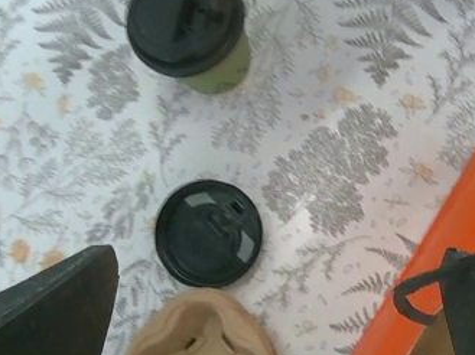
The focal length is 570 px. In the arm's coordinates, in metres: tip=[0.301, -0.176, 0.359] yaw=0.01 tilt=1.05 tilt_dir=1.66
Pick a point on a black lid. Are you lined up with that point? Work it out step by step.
Black lid: at (210, 224)
Going straight down, the gripper lands at: (336, 280)
Gap right in the picture ~ -0.108 m
Gap up in the picture ~ 0.047 m
Picture right, in the arm's axes = (cos(yaw), sin(yaw)) = (cos(0.01), sin(0.01)) = (1.000, 0.010)
Picture up, in the arm's axes = (-sin(yaw), cos(yaw)) = (-0.010, 1.000)
Move = gap right * picture right + gap up * picture up = -0.108 * (1.000, 0.010) + 0.047 * (-0.010, 1.000) = (-0.108, 0.046) m
Goal = tip + move = (0.301, -0.176) + (-0.108, 0.046) = (0.193, -0.130) m
Length of the move = sqrt((-0.108)**2 + 0.046**2) = 0.117 m
Lined up (within 0.02 m)? 0.117 >= 0.02, so no
